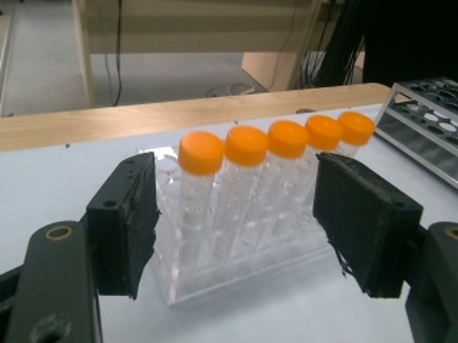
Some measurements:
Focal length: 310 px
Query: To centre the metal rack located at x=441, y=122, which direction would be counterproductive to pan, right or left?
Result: Left
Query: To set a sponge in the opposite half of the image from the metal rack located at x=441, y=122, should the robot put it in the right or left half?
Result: Left
